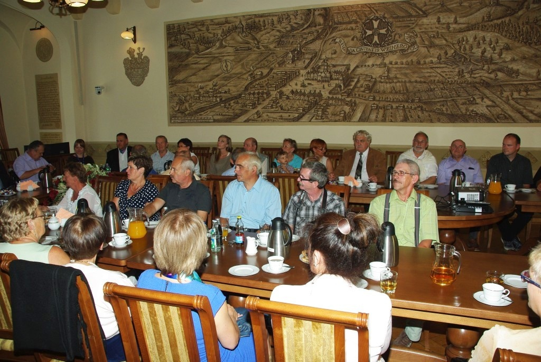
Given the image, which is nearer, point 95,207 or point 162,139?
point 95,207

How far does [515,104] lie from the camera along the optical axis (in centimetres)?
527

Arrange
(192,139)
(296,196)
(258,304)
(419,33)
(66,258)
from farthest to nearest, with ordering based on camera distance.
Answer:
1. (192,139)
2. (419,33)
3. (296,196)
4. (66,258)
5. (258,304)

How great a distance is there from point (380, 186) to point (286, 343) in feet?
10.5

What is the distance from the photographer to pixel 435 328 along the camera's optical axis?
2891mm

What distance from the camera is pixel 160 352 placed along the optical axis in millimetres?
1462

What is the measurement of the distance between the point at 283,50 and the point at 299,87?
0.64 meters

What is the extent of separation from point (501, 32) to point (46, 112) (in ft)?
26.7

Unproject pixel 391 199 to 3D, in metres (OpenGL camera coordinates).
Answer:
(0.82, -0.13, -2.75)

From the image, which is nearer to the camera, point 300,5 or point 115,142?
point 300,5

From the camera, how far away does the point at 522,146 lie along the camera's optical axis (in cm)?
530

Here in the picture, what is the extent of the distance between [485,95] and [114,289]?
17.9 ft

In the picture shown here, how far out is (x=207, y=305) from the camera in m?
1.29

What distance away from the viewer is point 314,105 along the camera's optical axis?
6.25 m

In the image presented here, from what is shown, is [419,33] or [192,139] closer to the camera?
[419,33]

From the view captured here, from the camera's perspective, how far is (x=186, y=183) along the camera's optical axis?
3.35 m

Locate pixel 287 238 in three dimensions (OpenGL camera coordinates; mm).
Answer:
(93, -319, -2258)

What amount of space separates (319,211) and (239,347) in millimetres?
1388

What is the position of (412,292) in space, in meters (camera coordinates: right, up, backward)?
(0.62, -0.49, -1.77)

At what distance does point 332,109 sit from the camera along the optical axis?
20.2ft

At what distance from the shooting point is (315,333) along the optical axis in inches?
48.8

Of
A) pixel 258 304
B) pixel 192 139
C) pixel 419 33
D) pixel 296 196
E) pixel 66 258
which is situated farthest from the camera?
pixel 192 139

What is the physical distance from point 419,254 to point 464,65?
4.14 m
